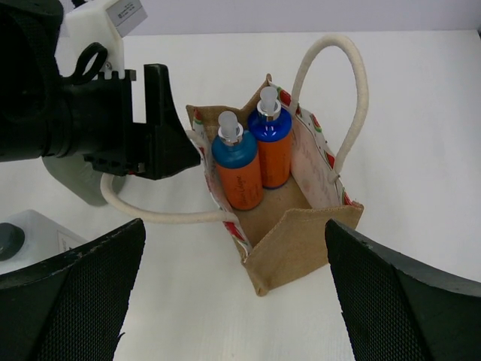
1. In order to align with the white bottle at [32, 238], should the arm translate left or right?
Going by the photo, left.
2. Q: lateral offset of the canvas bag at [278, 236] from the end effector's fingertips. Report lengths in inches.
Just about 1.7 inches right.
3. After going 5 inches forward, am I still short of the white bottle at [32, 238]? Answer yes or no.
No
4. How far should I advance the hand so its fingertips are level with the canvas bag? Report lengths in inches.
2.9 inches ahead.
